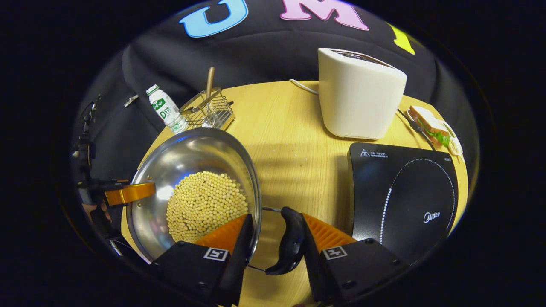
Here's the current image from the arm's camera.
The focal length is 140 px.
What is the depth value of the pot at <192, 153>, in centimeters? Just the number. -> 19.9
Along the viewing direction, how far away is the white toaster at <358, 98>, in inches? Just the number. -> 6.0
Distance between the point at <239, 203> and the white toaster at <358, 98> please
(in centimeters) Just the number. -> 23.3
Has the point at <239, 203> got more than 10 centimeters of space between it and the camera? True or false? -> true
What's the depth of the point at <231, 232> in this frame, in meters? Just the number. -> 0.097
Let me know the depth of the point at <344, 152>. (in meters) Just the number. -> 0.221
